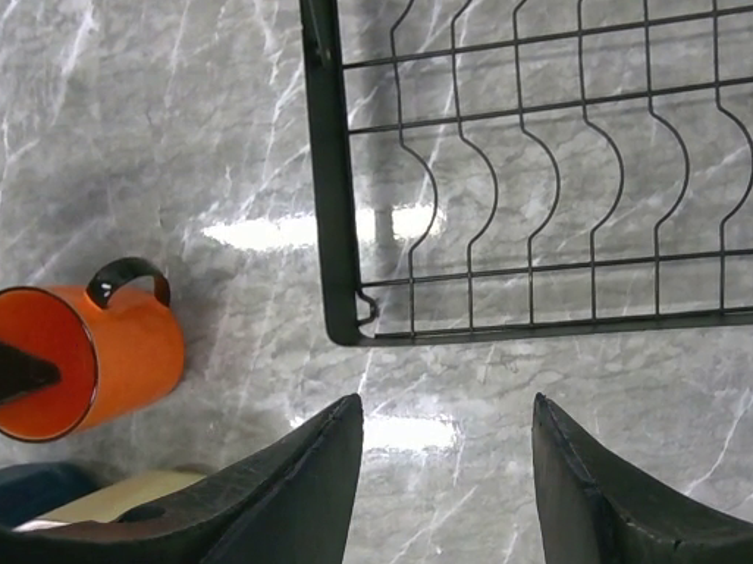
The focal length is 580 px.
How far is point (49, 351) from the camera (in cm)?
34.6
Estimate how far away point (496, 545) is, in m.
0.38
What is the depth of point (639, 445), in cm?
35.9
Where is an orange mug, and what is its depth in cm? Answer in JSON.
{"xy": [109, 335], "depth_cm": 32.3}
